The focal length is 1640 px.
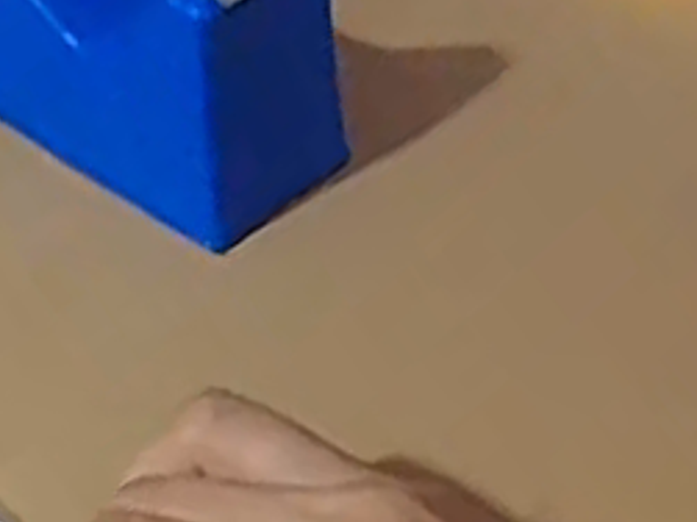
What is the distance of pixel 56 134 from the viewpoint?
46.9 centimetres

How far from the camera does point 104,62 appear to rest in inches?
17.51

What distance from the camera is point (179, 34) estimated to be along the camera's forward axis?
0.421 metres

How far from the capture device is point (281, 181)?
46.2cm

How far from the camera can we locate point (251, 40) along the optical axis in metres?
0.425

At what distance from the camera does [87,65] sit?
44.9cm

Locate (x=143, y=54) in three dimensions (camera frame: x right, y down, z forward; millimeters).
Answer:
(-53, -53, 434)

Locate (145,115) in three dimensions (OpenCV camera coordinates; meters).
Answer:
(-0.053, -0.038, 0.443)

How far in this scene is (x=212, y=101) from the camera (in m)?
0.427

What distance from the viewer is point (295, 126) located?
45.6 centimetres

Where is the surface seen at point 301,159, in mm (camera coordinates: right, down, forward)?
(-13, -28, 463)

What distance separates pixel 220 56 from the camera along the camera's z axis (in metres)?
0.419
